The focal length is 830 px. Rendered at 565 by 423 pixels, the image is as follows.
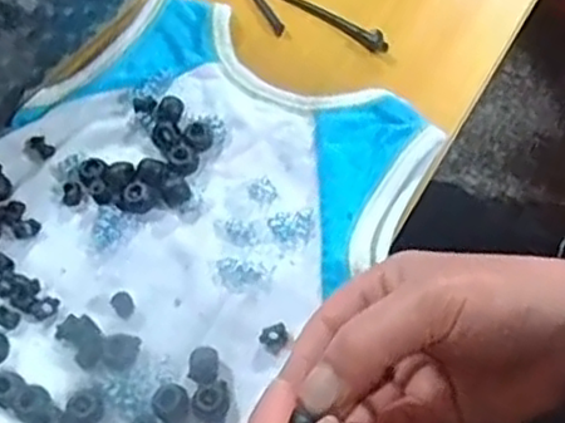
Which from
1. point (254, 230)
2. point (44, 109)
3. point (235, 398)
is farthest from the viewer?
point (44, 109)

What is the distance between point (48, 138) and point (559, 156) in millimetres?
739

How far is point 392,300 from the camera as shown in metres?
0.32

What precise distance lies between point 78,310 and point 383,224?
0.494 ft

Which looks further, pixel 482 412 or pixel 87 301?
pixel 87 301

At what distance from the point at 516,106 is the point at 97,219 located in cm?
77.5

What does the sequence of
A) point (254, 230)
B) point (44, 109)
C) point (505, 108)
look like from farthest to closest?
point (505, 108)
point (44, 109)
point (254, 230)

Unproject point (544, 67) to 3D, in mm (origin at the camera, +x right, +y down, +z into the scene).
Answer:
(369, -204, 1147)

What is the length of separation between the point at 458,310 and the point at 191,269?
14.5 centimetres

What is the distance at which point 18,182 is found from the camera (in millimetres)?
437

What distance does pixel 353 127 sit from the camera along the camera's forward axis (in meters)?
0.43

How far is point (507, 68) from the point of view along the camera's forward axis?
109.1cm

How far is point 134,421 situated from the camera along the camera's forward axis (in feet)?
1.21

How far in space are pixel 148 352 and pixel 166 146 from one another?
10.8cm

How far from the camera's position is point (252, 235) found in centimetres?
41.0

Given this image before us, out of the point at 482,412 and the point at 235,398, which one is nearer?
the point at 482,412

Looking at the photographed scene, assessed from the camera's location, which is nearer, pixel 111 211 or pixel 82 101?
pixel 111 211

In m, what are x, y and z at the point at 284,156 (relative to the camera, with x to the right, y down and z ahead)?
(0.001, -0.029, 0.432)

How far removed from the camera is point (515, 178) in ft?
3.33

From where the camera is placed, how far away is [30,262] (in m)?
0.41

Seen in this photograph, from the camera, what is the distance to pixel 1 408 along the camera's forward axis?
0.38 metres

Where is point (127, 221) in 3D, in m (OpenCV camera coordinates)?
(-0.076, 0.005, 0.418)

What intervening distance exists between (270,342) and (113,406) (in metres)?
0.07
